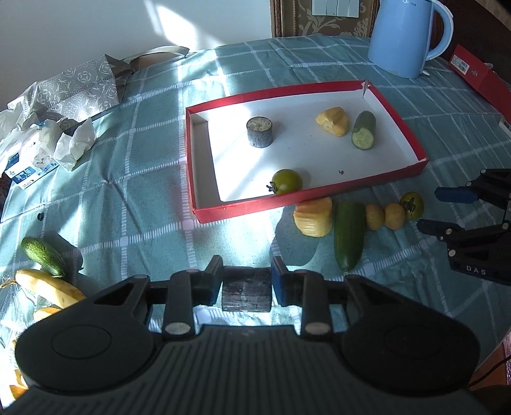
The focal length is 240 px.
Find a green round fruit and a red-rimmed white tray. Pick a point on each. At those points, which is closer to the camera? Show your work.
Green round fruit: pixel (286, 180), depth ≈ 25.4 cm
Red-rimmed white tray: pixel (229, 173), depth ≈ 30.1 cm
Compare the depths: 25.4 < 30.1
Closer to the camera: green round fruit
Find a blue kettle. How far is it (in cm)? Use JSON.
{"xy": [401, 31], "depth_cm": 34.3}
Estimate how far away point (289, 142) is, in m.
0.320
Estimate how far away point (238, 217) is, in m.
0.270
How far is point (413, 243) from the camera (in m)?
0.233
